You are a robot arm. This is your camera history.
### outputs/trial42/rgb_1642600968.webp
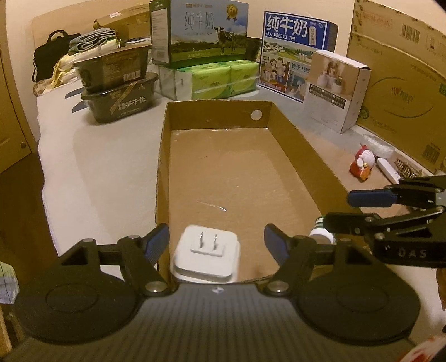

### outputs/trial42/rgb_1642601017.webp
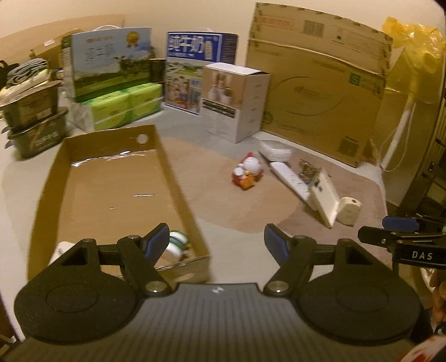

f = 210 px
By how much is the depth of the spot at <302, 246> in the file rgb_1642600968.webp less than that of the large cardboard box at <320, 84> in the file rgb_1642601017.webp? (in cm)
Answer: 36.5 cm.
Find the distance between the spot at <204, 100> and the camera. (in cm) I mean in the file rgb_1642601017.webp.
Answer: 52.9 cm.
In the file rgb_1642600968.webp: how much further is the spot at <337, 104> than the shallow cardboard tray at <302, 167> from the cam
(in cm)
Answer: 11.6 cm.
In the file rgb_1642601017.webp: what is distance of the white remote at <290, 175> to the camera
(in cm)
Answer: 41.3 cm.
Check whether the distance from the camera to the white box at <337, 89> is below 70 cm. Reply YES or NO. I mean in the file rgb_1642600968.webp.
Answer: YES.
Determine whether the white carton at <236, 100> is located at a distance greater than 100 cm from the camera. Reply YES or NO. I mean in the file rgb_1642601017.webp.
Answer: NO.
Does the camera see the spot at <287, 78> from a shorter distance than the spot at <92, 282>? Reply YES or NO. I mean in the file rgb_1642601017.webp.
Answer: NO.
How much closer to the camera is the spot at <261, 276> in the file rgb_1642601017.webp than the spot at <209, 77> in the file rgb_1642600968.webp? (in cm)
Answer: 22.6 cm.
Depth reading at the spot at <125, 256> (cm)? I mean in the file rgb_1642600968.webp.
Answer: 7.8 cm.
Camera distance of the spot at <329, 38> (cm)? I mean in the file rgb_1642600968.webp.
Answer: 42.2 cm.
